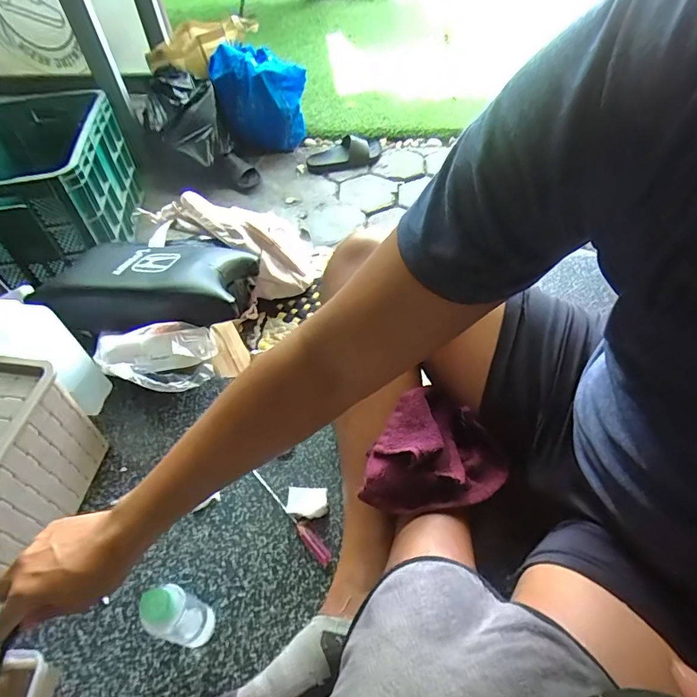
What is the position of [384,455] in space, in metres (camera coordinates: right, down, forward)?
(0.039, 0.116, 0.489)

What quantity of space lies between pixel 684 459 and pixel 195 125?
64.72 inches

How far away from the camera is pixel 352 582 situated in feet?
1.58

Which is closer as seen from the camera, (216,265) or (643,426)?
(643,426)

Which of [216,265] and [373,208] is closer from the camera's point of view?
[216,265]

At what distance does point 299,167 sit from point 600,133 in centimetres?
154.1

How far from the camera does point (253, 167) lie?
161.3 centimetres

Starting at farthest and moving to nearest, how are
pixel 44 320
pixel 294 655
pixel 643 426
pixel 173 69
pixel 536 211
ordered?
pixel 173 69 > pixel 44 320 > pixel 294 655 > pixel 643 426 > pixel 536 211

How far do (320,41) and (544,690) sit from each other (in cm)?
269.6

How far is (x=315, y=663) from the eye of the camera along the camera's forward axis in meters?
0.43

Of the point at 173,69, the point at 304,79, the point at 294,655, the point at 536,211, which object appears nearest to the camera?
the point at 536,211

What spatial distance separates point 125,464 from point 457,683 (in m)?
0.54

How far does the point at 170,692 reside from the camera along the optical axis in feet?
1.58

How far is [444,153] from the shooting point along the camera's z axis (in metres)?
1.70

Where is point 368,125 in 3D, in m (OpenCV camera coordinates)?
(0.079, -0.883, 1.781)

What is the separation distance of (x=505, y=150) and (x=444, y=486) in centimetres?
35.7

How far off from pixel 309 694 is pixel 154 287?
57.1cm

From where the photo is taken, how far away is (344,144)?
1.64 m

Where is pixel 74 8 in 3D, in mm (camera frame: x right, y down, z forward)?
(-733, -911, 1207)

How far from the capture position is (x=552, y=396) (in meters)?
0.50

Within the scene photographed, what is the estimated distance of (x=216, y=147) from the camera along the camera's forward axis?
1526 mm

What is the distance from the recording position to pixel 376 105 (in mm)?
1845

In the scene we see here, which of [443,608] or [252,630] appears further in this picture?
[252,630]
